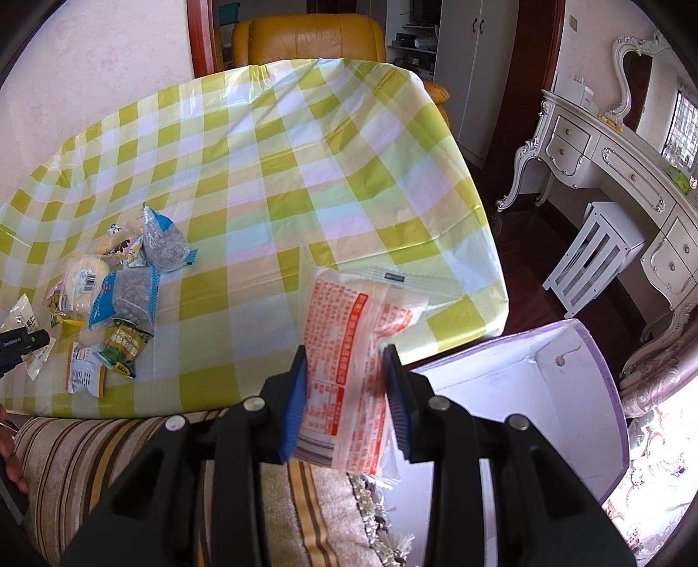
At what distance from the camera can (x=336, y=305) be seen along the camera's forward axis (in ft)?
0.396

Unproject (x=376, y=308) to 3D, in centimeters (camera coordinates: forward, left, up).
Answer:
(11.7, -1.3, -0.9)

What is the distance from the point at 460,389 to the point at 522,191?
1.573m

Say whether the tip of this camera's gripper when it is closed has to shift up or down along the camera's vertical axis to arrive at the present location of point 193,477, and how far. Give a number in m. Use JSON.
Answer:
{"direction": "down", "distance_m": 0.017}

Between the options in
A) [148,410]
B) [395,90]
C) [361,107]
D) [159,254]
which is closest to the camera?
[148,410]

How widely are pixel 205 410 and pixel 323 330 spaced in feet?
0.486

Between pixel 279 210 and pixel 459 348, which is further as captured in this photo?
pixel 279 210

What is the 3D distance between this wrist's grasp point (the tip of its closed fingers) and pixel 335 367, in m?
0.021

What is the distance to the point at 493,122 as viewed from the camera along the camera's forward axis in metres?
1.334

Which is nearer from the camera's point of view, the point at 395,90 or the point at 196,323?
the point at 196,323

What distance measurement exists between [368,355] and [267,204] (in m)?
0.282

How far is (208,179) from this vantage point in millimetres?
377

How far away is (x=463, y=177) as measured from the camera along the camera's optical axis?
0.259 m

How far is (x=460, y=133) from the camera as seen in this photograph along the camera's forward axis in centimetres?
167.8

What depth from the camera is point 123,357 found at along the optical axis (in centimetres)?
17.9

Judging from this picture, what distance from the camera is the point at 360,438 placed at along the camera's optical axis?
3.92 inches

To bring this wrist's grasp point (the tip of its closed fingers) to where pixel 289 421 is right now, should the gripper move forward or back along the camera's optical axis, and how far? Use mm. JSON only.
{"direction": "back", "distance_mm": 54}

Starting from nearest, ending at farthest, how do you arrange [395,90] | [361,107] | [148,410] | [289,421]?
[289,421] < [148,410] < [395,90] < [361,107]

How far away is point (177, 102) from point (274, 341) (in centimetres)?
59.1

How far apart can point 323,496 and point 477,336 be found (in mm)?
192

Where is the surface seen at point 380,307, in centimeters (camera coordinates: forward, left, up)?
(11.8, -1.4, -0.9)

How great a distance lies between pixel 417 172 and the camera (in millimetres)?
297

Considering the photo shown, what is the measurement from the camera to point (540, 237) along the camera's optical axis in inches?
49.63

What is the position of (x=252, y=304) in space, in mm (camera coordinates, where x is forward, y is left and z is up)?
(238, 89, -15)

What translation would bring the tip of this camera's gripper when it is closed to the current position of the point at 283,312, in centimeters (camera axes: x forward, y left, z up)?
(10.5, 5.8, 1.5)

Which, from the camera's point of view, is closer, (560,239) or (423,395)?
(423,395)

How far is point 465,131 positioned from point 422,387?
2127mm
